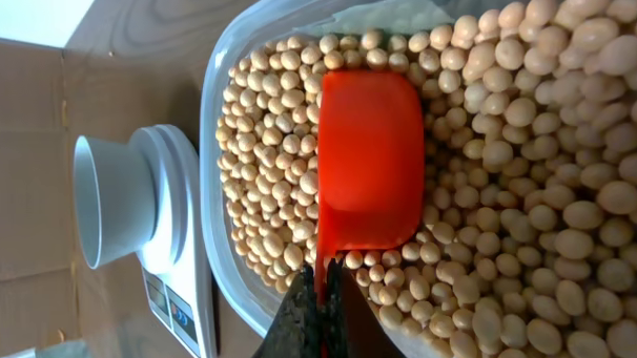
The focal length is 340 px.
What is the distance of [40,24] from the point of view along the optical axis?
720mm

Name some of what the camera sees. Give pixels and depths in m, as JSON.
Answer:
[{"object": "red scoop", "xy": [369, 162], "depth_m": 0.093}]

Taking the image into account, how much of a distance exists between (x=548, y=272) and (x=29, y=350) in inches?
49.46

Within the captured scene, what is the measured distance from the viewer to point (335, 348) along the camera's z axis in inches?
2.46

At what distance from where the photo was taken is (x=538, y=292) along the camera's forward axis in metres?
0.081

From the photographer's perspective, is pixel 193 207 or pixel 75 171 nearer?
pixel 193 207

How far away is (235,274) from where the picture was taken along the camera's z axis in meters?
0.141

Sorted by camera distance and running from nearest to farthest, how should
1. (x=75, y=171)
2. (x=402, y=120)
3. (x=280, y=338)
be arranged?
(x=280, y=338) → (x=402, y=120) → (x=75, y=171)

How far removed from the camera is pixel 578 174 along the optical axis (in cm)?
7.6

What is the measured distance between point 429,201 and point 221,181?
0.087 m

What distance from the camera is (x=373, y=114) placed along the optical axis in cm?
9.6

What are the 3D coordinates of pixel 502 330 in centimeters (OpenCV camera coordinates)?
(4.6, 3.7, 8.5)

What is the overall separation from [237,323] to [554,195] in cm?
26.9

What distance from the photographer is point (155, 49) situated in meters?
0.386

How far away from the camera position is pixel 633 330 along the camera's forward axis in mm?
68

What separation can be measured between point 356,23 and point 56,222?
110.7 cm

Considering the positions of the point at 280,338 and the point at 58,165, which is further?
the point at 58,165

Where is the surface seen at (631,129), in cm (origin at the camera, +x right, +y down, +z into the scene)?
(6.0, -0.9, 6.6)
